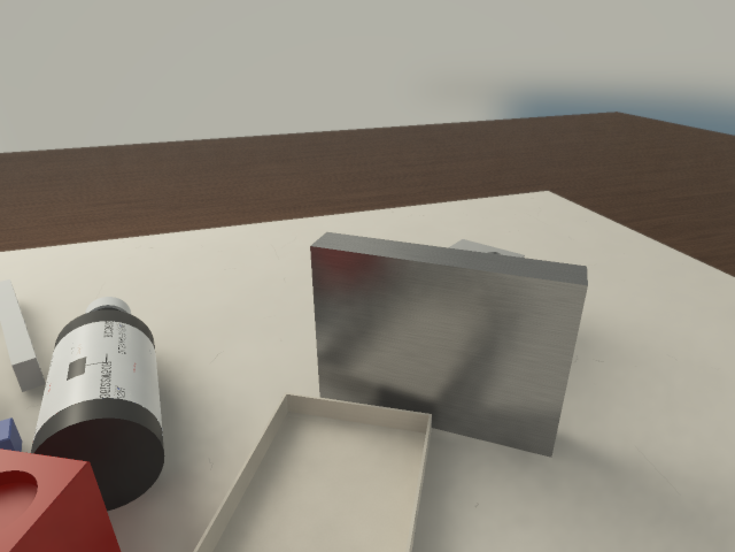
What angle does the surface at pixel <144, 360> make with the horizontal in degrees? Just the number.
59
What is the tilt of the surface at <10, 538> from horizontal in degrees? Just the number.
1
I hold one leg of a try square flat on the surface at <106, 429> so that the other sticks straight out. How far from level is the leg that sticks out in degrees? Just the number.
0
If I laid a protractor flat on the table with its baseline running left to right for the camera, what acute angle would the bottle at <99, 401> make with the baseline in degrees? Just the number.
67
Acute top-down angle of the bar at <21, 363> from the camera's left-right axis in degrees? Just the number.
52
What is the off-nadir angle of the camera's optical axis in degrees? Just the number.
63
